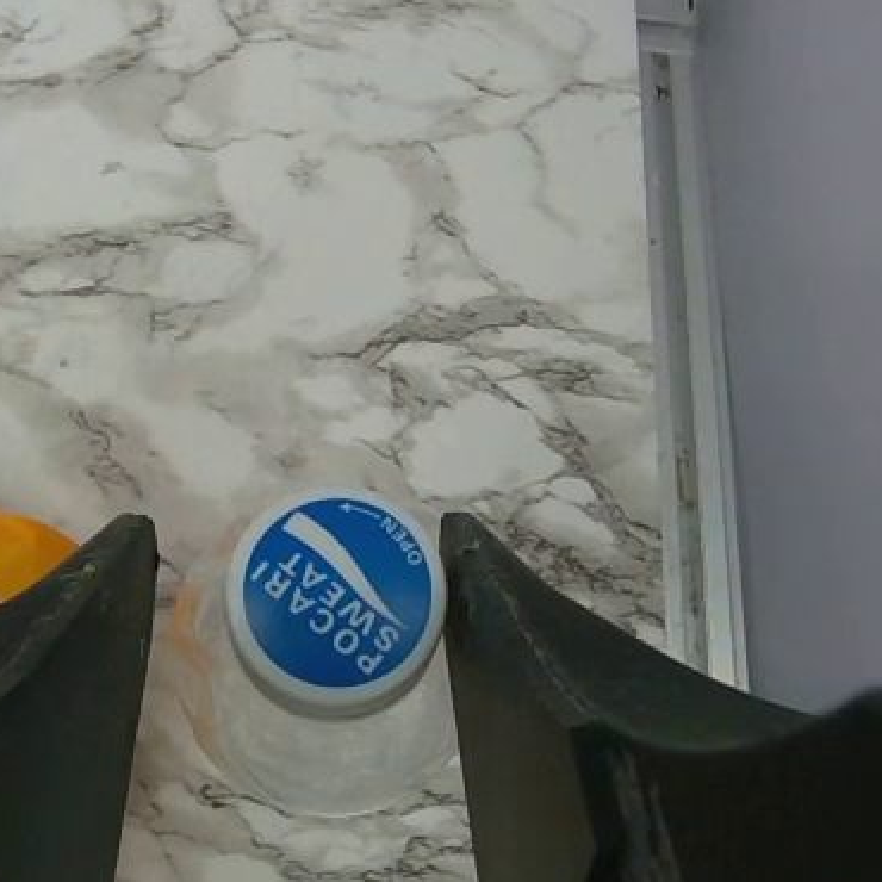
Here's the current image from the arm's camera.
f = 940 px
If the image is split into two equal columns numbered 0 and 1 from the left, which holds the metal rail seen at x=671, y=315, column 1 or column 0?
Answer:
column 1
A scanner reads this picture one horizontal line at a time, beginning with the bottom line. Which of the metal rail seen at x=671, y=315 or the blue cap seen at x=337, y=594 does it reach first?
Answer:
the blue cap
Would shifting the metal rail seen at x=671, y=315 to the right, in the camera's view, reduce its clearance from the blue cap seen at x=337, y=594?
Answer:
no
